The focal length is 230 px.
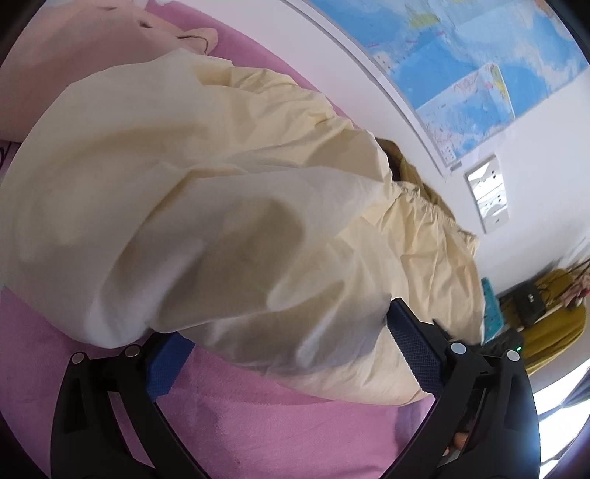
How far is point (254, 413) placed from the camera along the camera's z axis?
0.330ft

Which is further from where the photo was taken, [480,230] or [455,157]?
[480,230]

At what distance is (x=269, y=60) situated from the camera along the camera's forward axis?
0.225 m

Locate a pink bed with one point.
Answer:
(258, 416)

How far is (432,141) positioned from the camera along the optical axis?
0.997 feet

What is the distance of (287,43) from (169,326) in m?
0.319

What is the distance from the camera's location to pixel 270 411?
0.107m

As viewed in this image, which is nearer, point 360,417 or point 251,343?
point 251,343

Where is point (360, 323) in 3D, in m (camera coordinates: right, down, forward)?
(0.031, 0.040, 0.100)

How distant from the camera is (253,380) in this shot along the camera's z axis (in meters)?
0.112

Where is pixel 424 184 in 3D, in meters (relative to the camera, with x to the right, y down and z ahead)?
(0.239, -0.101, 0.363)

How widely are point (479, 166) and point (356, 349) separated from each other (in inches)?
17.32

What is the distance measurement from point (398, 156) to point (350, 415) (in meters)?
0.300

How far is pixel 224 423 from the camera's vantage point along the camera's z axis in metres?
0.087

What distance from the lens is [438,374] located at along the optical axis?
0.195ft

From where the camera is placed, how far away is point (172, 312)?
7.0 cm

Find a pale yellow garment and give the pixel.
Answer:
(228, 206)

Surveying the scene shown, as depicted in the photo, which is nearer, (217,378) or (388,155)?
(217,378)

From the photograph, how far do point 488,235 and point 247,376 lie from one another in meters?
0.678
